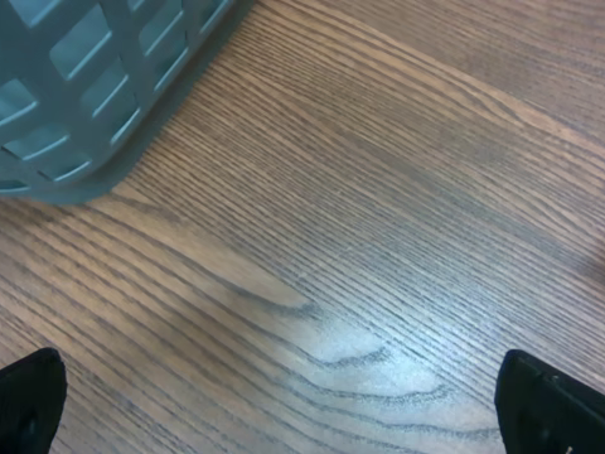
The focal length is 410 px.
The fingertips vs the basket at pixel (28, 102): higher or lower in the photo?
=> lower
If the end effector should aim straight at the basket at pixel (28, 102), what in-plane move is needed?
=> left: 74 millimetres and up: 52 millimetres
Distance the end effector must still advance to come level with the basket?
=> 55 millimetres
